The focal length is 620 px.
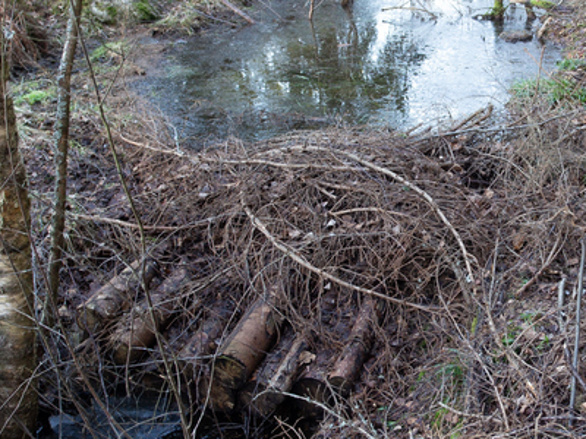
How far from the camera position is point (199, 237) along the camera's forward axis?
5.05 m

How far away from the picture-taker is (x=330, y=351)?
401 cm

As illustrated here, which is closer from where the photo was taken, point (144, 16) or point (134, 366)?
point (134, 366)

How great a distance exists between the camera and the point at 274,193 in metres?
5.01

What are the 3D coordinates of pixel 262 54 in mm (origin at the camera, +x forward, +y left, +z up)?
(10260, 485, 2700)

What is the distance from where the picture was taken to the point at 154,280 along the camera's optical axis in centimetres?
477

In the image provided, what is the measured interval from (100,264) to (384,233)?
7.46 feet

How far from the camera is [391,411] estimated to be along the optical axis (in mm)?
3648

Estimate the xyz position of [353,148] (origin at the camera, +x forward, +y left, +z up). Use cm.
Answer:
(552, -54, 63)

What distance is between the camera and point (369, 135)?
6050 millimetres

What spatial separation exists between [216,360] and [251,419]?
0.44 metres

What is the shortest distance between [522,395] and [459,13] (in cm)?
1017

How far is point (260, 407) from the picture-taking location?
3823 mm

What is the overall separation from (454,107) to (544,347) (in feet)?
15.7

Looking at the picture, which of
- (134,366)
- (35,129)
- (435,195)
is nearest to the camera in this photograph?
(134,366)

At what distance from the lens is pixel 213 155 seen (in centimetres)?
584

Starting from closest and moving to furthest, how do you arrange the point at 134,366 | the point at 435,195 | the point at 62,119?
1. the point at 62,119
2. the point at 134,366
3. the point at 435,195

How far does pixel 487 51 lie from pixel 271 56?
342 centimetres

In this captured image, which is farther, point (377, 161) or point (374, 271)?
point (377, 161)

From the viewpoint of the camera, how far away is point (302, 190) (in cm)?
499

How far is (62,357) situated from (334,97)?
5.29 meters

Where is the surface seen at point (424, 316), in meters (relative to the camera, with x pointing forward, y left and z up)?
(4.18, -0.89, -0.66)

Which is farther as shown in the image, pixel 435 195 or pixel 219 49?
pixel 219 49
